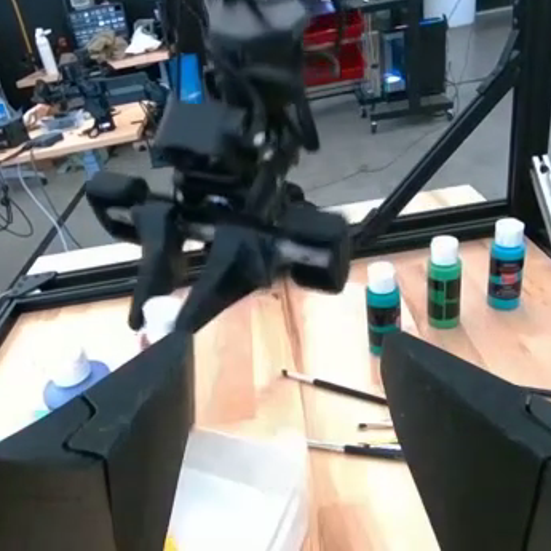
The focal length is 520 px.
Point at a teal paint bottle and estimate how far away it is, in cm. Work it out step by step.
Pixel: (507, 246)
Endpoints: (503, 309), (510, 218)
Span in pixels = sqrt((510 - 503)^2 + (309 - 218)^2) = 91 px
Physical span: about 10.2 cm
Distance = focal length * physical span / span in pixels = 520 * 10.2 / 91 = 58.3 cm
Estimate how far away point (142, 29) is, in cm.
423.4
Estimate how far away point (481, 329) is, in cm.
54.7
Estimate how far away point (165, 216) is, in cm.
33.9
